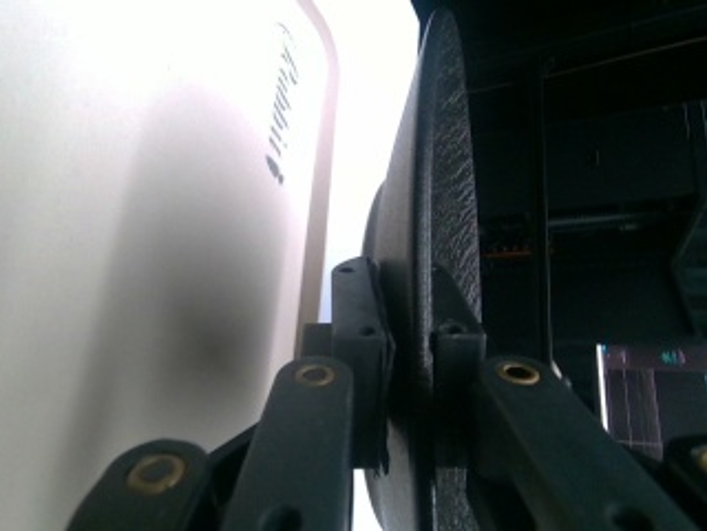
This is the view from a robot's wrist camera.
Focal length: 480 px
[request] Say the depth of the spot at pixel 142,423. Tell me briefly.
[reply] Roughly 0.193 m.
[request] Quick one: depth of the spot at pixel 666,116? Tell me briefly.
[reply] It's 1.374 m away.
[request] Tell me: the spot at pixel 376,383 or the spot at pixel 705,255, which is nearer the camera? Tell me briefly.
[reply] The spot at pixel 376,383, I think.
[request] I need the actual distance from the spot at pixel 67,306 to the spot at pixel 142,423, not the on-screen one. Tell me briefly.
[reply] Just about 0.058 m.
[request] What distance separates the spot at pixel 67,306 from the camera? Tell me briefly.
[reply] I'd estimate 0.168 m.
